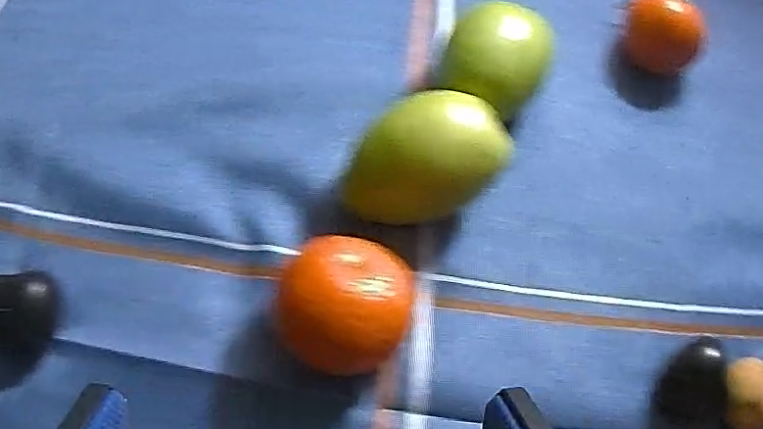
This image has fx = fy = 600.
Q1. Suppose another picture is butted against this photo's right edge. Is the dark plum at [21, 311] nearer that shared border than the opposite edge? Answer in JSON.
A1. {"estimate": "no"}

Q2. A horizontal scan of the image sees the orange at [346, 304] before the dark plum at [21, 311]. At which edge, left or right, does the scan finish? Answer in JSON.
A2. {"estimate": "left"}

